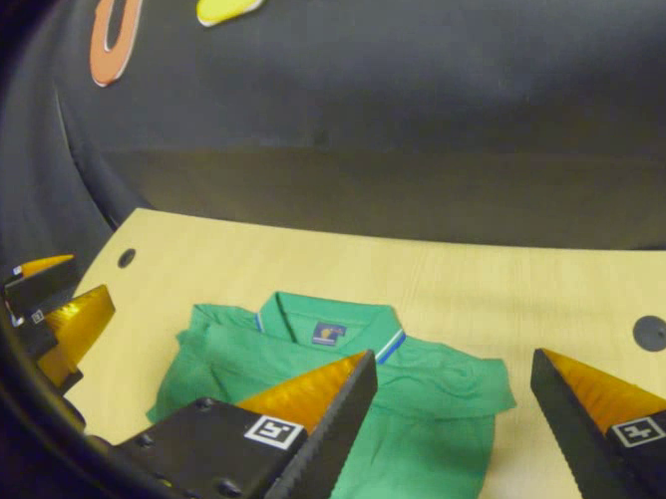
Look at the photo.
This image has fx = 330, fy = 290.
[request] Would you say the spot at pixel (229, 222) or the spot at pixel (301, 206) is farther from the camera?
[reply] the spot at pixel (229, 222)
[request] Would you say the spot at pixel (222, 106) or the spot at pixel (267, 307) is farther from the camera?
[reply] the spot at pixel (267, 307)
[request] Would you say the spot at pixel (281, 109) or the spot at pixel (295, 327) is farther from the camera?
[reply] the spot at pixel (295, 327)
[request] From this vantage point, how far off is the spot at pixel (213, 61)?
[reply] roughly 285 millimeters
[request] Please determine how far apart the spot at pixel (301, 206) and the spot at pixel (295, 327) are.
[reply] roughly 177 millimeters
